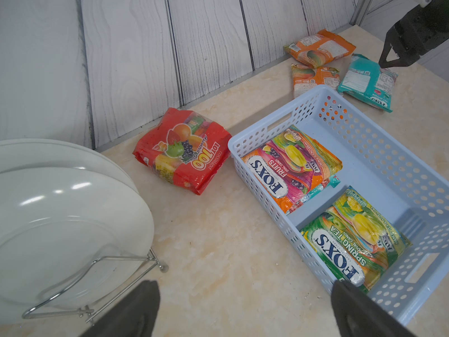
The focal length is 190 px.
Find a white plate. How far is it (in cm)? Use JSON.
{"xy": [46, 219], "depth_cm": 17.8}
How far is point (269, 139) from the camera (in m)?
0.403
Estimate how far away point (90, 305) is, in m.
0.290
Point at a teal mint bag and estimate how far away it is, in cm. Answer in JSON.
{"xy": [368, 82], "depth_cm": 46.6}
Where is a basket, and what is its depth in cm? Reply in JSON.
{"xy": [419, 201], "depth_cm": 34.0}
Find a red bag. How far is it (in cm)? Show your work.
Position in the image: (183, 149)
Edge pixels: (156, 126), (217, 171)
Size in pixels = √((217 - 156)² + (171 - 126)²) = 76 px
Actual size ≈ 14.9 cm
Distance from the camera = focal length · actual size / size in pixels = 190 · 14.9 / 76 = 37.2 cm
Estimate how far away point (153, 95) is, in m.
0.430
